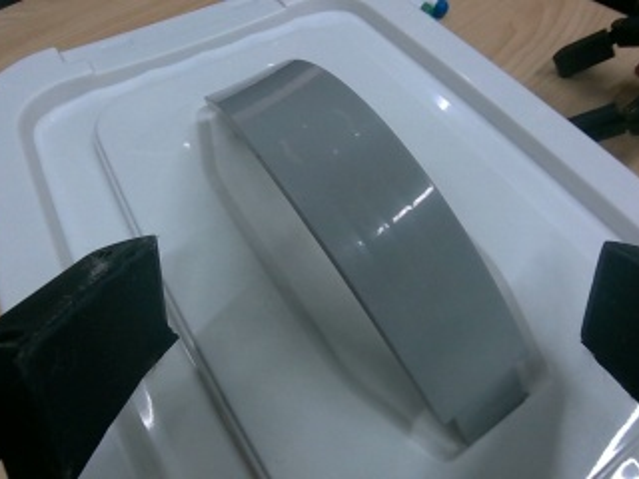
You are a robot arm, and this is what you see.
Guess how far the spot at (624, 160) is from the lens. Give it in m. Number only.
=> 0.310
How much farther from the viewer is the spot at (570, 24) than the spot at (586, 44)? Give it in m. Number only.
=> 0.055
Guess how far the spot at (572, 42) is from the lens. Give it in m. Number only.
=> 0.341
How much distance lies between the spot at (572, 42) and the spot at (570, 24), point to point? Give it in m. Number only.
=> 0.070
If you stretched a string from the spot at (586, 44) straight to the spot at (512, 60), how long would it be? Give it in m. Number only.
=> 0.055
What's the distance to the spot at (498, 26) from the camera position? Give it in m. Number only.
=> 0.388
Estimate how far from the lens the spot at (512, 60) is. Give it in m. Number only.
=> 0.363
